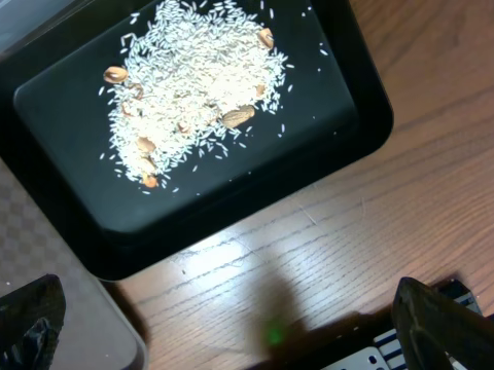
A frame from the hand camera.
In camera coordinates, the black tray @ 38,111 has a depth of 28 cm.
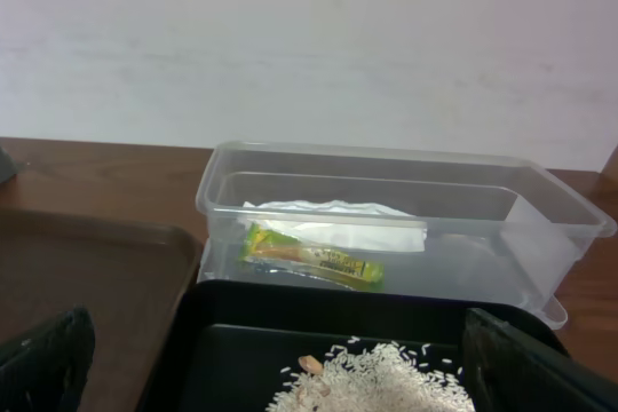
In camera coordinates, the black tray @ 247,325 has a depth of 30 cm.
